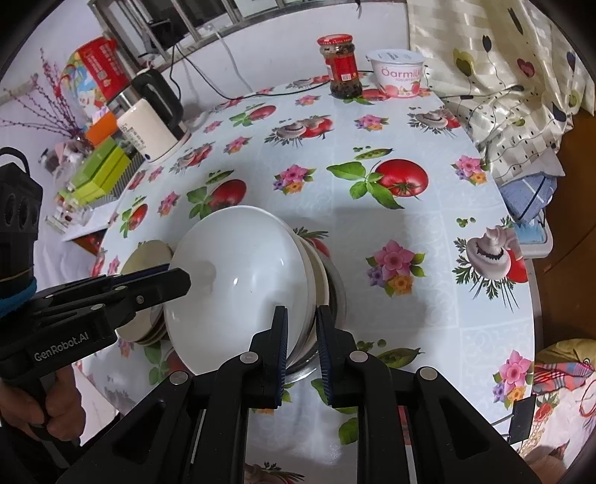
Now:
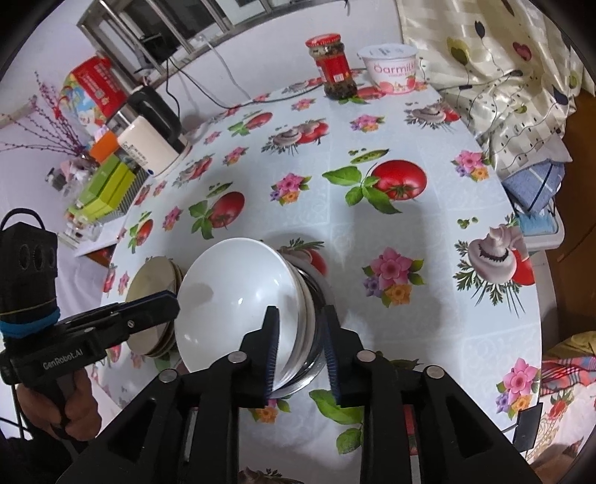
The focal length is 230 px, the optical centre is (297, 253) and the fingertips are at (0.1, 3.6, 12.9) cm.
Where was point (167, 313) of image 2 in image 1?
[178, 288]
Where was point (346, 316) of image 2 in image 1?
[349, 304]
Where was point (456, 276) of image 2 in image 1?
[455, 271]
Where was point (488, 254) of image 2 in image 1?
[485, 252]
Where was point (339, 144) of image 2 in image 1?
[344, 141]
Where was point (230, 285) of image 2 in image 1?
[234, 263]
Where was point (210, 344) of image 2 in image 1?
[207, 331]
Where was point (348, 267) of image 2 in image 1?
[351, 257]
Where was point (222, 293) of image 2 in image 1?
[225, 273]
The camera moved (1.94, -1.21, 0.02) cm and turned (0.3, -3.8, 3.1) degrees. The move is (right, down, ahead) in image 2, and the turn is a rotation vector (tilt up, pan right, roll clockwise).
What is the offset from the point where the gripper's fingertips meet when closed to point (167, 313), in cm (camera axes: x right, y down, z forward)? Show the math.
In image 1: (178, 288)
Lens distortion: too large to triangulate
Estimated depth ~ 13.9 cm
Right of the camera ~ -9.1 cm
Down from the camera ~ 4.2 cm
Offset = (right, down, depth) - fingertips = (-9.1, 4.2, 13.9) - (0.1, 3.6, 12.9) = (-9.2, 0.6, 1.0) cm
Between the fingers? no
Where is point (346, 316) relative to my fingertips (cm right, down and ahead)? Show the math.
In image 1: (349, 304)
Lens distortion: small
With the camera's turn undone = (349, 304) rotated by (-0.3, 3.8, -3.1) degrees = (368, 303)
Parallax in x = 368 - 346 = 22 px
Pixels from centre = 368 - 297 = 71 px
Depth = (focal length * move right - pixels from centre * move ahead) / parallax = (230 * 1.94 - 71 * 0.02) / 22 = (446.2 - 1.42) / 22 = 444.78 / 22 = 20.2 cm
Right of the camera ~ 4.6 cm
Down from the camera ~ 5.8 cm
Offset = (right, down, depth) - fingertips = (4.6, 5.8, 20.2) - (0.1, 3.6, 12.9) = (4.5, 2.2, 7.3) cm
Between the fingers? no
